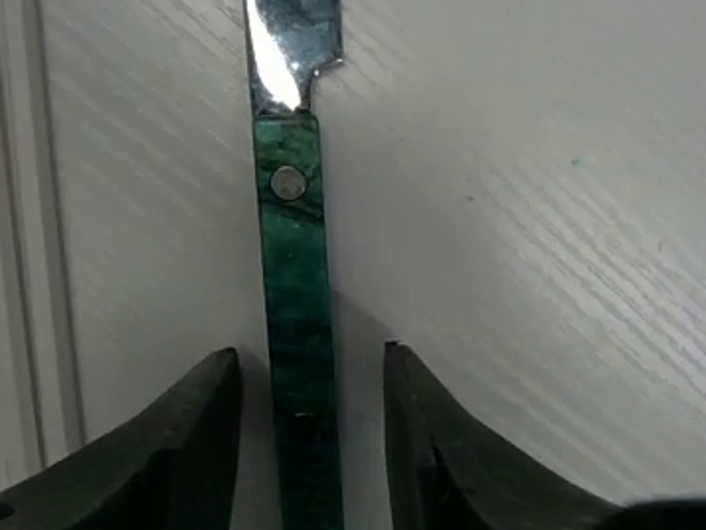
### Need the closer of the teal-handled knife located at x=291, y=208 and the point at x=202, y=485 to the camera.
The point at x=202, y=485

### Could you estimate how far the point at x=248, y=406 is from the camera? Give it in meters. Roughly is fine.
0.15 m

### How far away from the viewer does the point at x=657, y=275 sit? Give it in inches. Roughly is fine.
6 in

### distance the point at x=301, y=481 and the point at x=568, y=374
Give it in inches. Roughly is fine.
2 in

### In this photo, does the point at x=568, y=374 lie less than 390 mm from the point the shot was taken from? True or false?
True

